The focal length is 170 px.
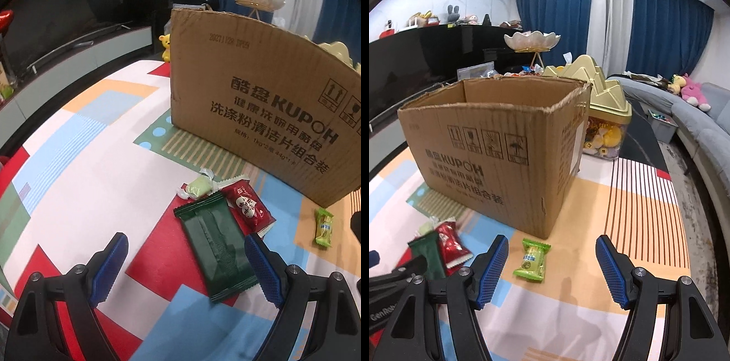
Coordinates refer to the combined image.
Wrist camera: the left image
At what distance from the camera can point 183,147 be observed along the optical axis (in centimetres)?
20.5

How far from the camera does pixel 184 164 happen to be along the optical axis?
191 mm

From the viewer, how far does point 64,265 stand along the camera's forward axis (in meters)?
0.128

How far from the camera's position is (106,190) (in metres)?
0.174

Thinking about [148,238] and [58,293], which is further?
[148,238]

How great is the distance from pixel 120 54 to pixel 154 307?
5.203 feet

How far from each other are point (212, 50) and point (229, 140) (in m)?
0.100

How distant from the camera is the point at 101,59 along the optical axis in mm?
962

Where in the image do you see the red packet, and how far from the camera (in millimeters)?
(250, 205), 143 millimeters

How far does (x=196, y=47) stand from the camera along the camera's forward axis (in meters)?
0.114

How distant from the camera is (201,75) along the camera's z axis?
137 millimetres

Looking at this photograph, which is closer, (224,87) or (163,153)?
(224,87)

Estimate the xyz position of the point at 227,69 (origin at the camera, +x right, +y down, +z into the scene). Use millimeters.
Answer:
(38, -94, 117)

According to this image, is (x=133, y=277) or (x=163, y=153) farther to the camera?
(x=163, y=153)

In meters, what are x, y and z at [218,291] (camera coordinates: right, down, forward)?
(0.031, 0.091, 0.116)

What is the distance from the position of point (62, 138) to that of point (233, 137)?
252mm

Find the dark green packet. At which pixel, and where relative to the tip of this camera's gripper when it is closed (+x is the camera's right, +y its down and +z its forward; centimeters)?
(216, 245), offset (2.6, 1.3, 0.7)

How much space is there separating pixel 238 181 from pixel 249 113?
0.066 meters

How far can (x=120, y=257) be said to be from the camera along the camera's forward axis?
9.6cm
